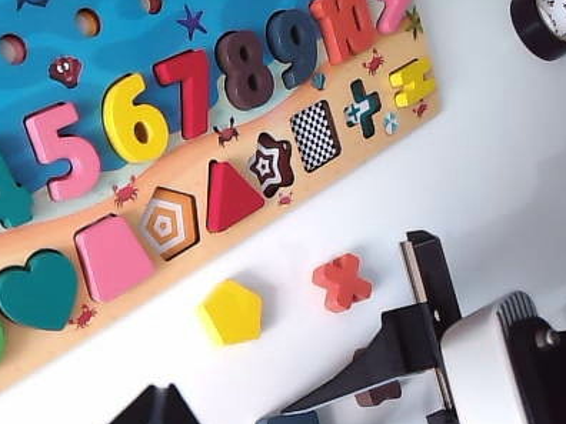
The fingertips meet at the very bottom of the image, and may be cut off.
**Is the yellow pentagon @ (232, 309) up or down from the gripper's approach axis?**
For pointing at the yellow pentagon @ (232, 309), the required vertical shift in the gripper frame is down.

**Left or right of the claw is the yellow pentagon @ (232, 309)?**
Aligning the TCP with the yellow pentagon @ (232, 309) requires a shift to the right.

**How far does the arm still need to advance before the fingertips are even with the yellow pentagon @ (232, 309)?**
The forward distance from the fingertips along the approach axis to the yellow pentagon @ (232, 309) is 7.3 in.

